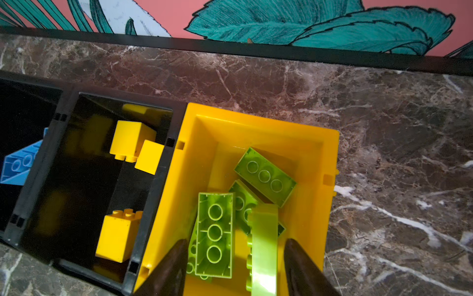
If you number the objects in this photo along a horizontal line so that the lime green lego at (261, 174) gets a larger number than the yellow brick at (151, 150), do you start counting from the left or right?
left
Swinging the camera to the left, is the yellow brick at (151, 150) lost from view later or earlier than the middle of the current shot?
later
